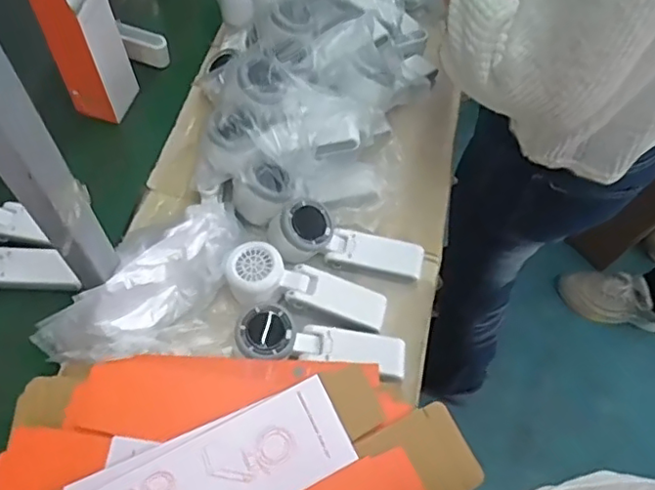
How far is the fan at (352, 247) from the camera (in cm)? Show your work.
Endpoints: (267, 226), (423, 248)
Physical span ≈ 16.8 cm
Apparent span = √((423 − 267)² + (248 − 226)²) = 158 px
Focal length ≈ 600 px
Distance = focal length × physical span ÷ apparent span = 600 × 16.8 ÷ 158 = 63.8 cm
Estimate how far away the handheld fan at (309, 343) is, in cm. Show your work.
Endpoints: (235, 328), (404, 355)
Physical span ≈ 16.6 cm
Apparent span = √((404 − 235)² + (355 − 328)²) = 171 px
Distance = focal length × physical span ÷ apparent span = 600 × 16.6 ÷ 171 = 58.2 cm
